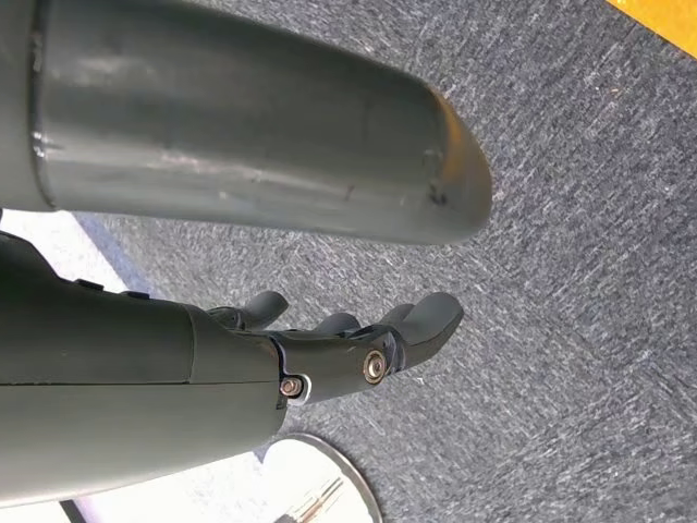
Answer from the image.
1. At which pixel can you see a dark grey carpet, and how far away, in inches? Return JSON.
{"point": [632, 271], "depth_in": 21}
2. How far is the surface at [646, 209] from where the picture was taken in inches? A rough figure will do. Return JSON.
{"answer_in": 20}
